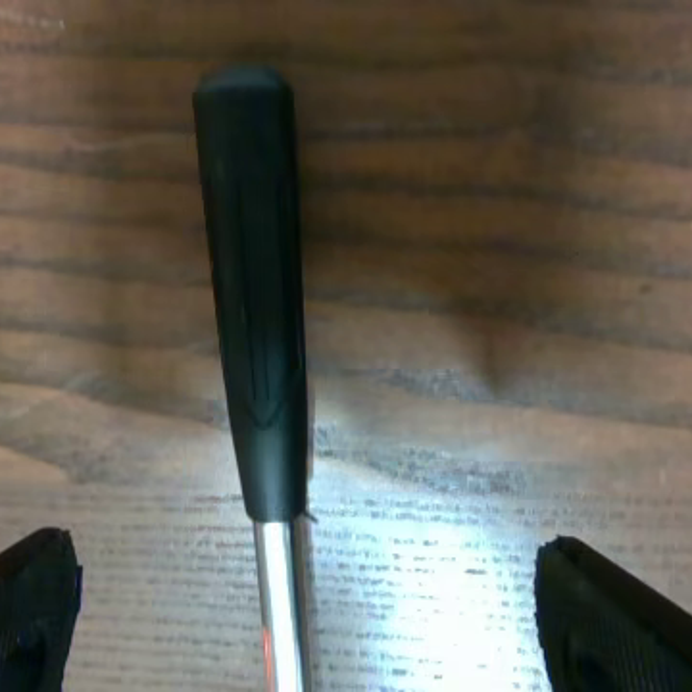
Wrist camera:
(1) Given the wrist camera frame, should the end effector be moved up or down to point directly at the screwdriver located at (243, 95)?
Solution: Up.
(2) What's the approach distance from the fingertips to the screwdriver, in centimetres? Round it.
Solution: 4 centimeters.
(3) Find the left/right offset of the screwdriver relative to the tips of the gripper. Answer in centimetres. Round it.
Solution: Left by 1 centimeter.
